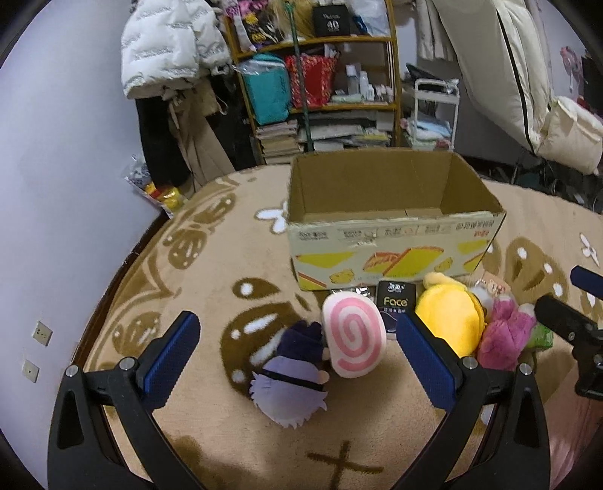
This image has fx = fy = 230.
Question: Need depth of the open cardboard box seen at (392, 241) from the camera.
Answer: 21.0 cm.

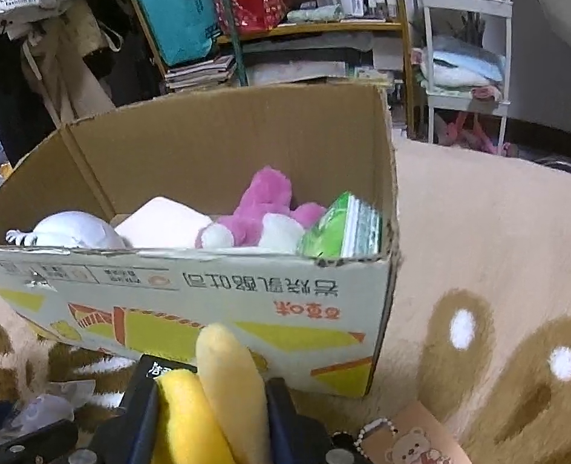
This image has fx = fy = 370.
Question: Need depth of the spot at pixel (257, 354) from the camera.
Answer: 16.6 cm.

